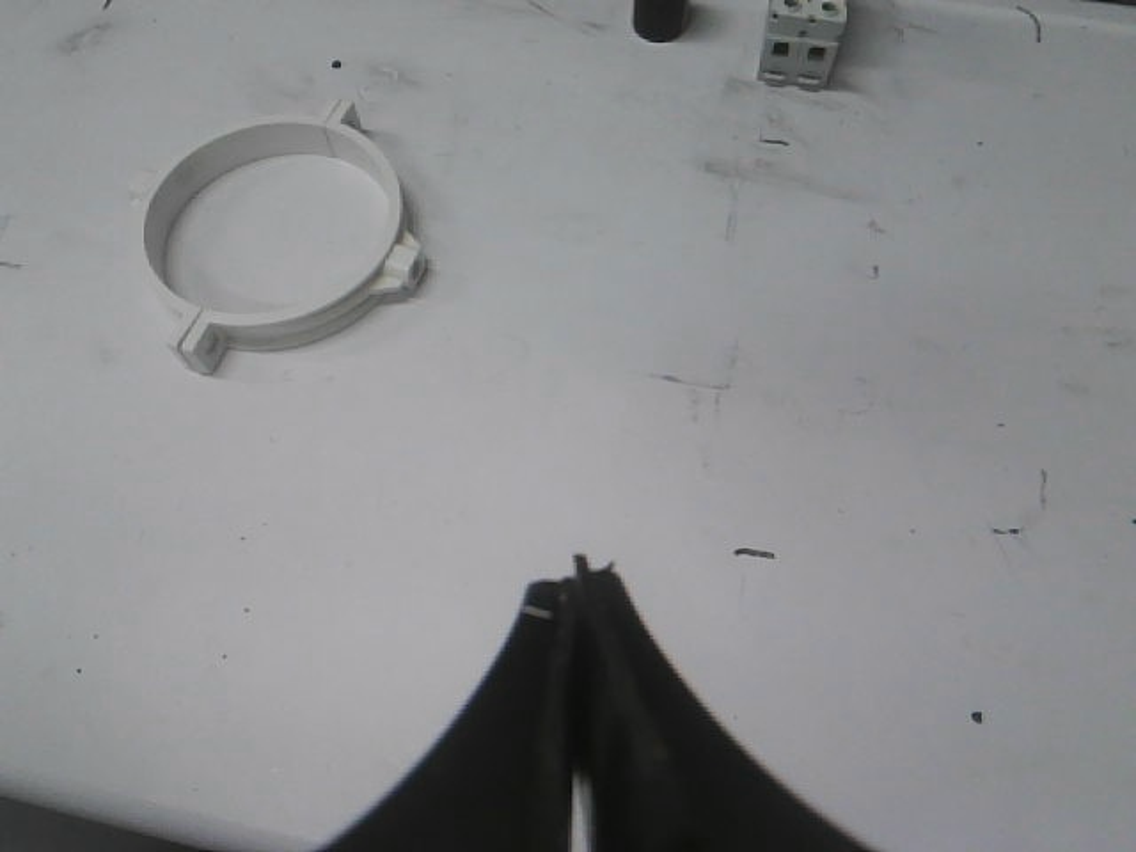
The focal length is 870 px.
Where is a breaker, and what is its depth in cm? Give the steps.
Location: (803, 27)
Endpoints: (765, 36), (838, 46)
Span in the image = √((838 - 765)² + (46 - 36)²) = 74 px
Real span ≈ 3.5 cm
Distance = focal length · real span / span in the image = 870 · 3.5 / 74 = 41.1 cm
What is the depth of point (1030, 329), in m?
0.387
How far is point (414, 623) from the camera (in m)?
0.330
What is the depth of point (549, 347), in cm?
38.7
